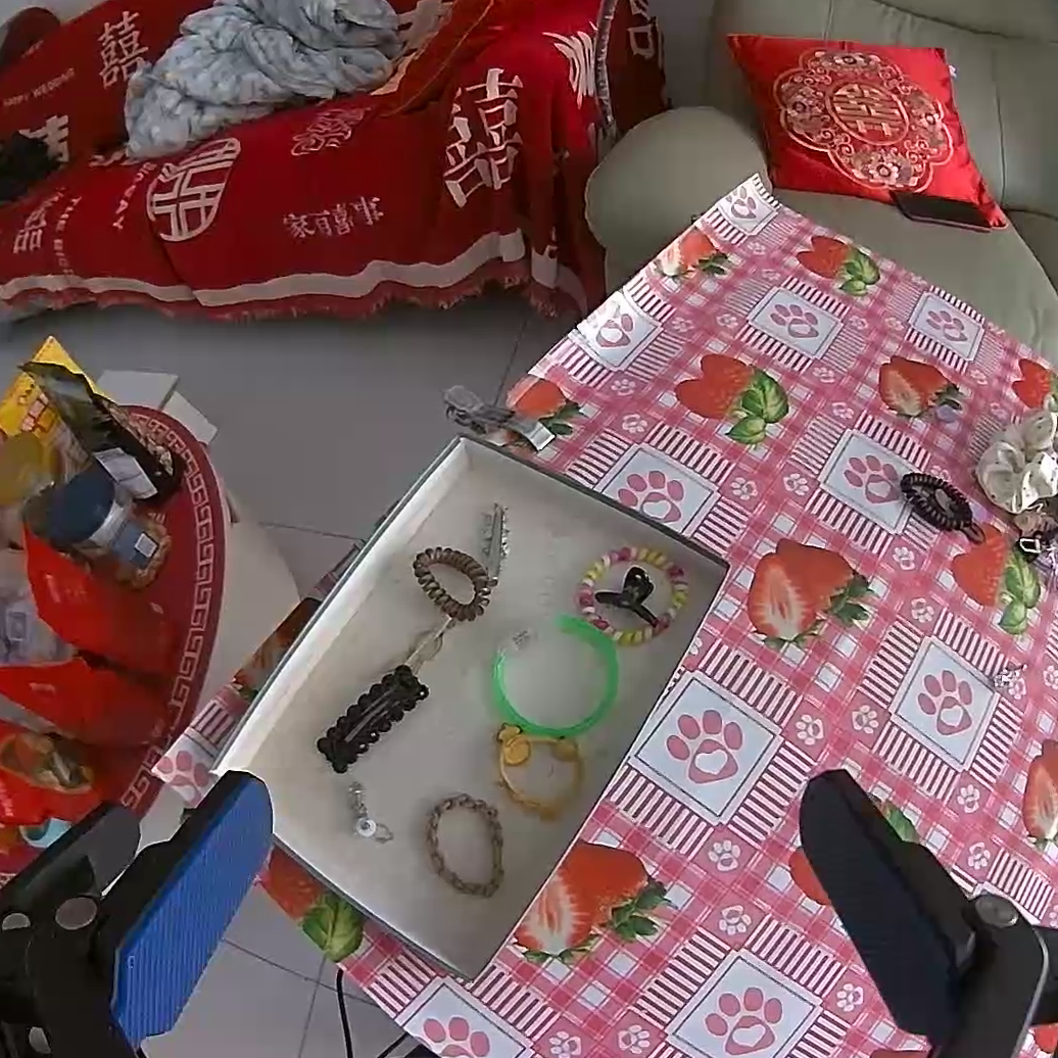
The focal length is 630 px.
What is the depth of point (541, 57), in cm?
69.4
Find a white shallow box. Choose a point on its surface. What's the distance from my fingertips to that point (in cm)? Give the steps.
Where the fingertips would meet: pixel (539, 772), depth ≈ 12.9 cm
White shallow box: pixel (445, 748), depth ≈ 37.9 cm
Forward = object depth − fingertip depth = 37.9 − 12.9 = 25.0 cm
Right of the fingertips ≈ -5.6 cm
Down from the fingertips ≈ 5.5 cm
Distance = √(forward² + right² + down²) = √(25.0² + (-5.6)² + 5.5²) = 26.2 cm
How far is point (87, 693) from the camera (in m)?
0.47
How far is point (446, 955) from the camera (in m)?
0.32
